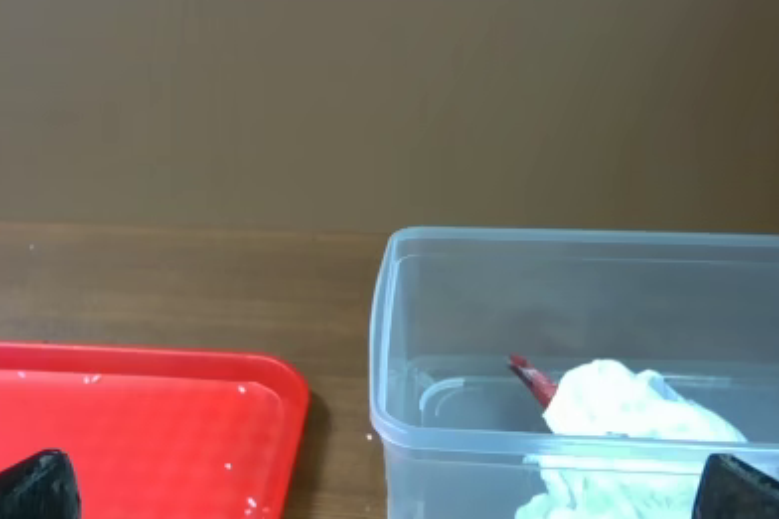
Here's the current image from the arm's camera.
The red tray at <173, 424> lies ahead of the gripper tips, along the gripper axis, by 231 mm.
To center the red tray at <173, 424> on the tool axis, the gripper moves 127 mm left and 183 mm down.
